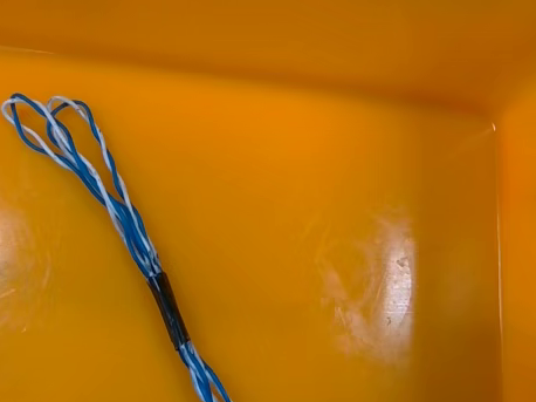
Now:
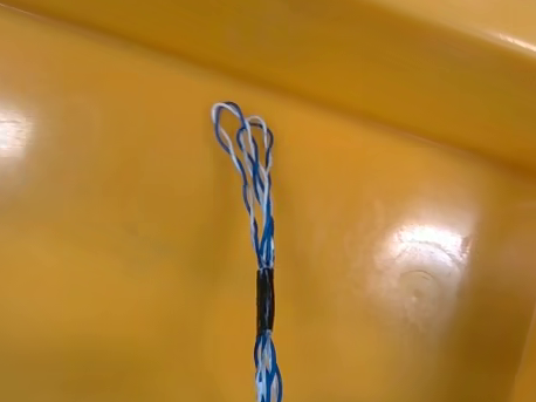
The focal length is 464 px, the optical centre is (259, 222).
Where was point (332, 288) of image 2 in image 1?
[230, 284]
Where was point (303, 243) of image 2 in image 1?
[180, 232]
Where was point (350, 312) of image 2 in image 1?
[260, 311]
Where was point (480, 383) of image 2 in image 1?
[456, 374]
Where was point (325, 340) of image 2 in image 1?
[234, 355]
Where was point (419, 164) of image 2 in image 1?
[309, 114]
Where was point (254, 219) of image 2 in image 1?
[109, 213]
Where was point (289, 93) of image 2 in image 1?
[130, 57]
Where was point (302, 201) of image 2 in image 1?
[169, 180]
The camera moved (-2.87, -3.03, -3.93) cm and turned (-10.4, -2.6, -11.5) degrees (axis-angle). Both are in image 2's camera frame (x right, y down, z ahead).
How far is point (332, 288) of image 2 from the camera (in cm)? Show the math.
Same point in image 1: (230, 284)
Lens distortion: small
Corrected for the turn = (230, 284) rotated by (10.4, 2.6, 11.5) degrees = (248, 195)
Disparity in y = 195 - 288 = -93 px
Pixels from centre = 195 - 222 = -27 px
Depth = (focal length × move down - pixels from centre × move ahead) / disparity = (464 × (-3.03) - (-27) × (-3.93)) / (-93) = (-1405.92 - 106.11) / (-93) = -1512.03 / (-93) = 16.3 cm
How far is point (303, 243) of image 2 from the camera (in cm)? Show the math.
Same point in image 1: (180, 232)
Lens distortion: small
Corrected for the turn = (180, 232) rotated by (10.4, 2.6, 11.5) degrees = (208, 134)
Disparity in y = 134 - 243 = -109 px
Pixels from centre = 134 - 222 = -88 px
Depth = (focal length × move down - pixels from centre × move ahead) / disparity = (464 × (-3.03) - (-88) × (-3.93)) / (-109) = (-1405.92 - 345.84) / (-109) = -1751.76 / (-109) = 16.1 cm
